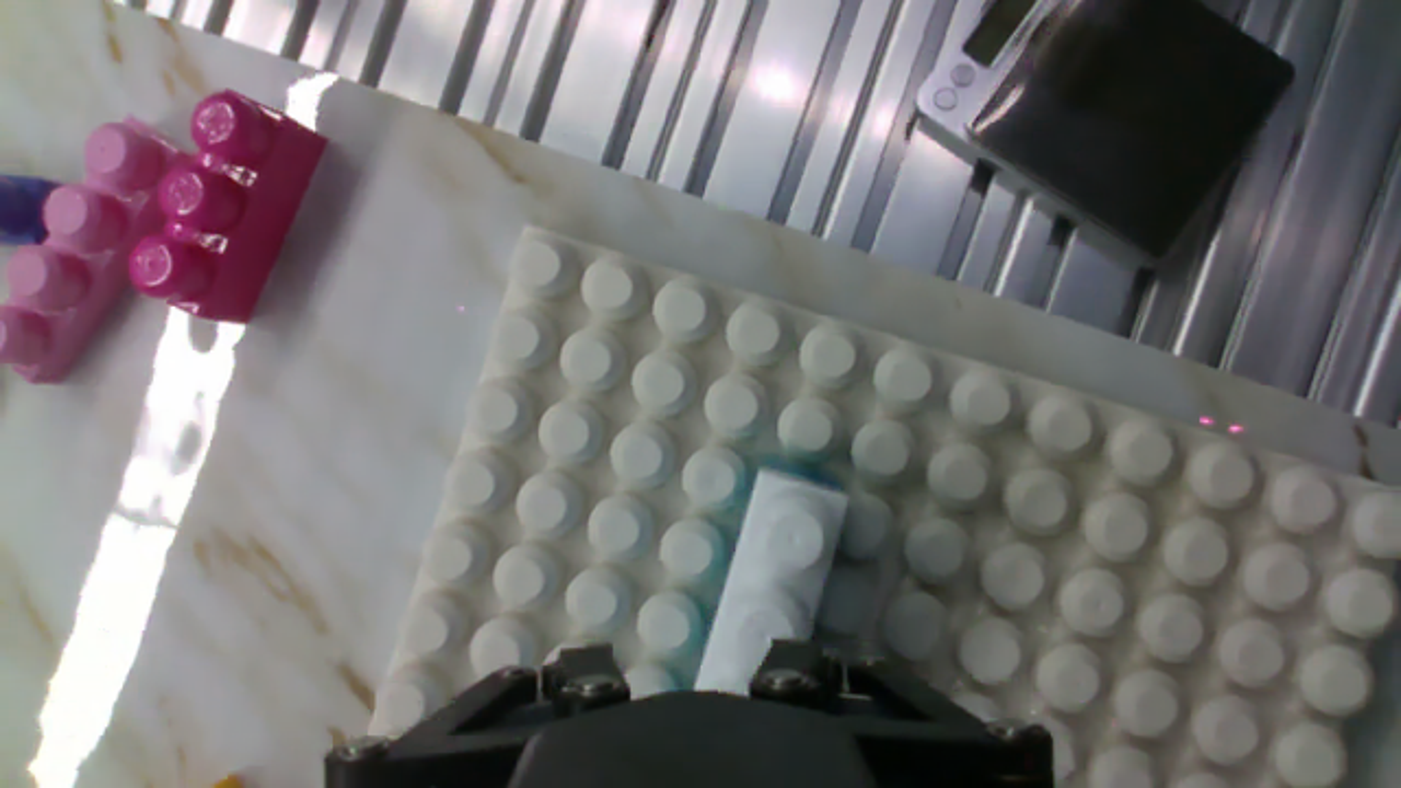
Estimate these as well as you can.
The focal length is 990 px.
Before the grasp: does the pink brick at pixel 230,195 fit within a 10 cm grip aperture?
Yes
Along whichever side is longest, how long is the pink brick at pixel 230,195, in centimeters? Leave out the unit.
9.1
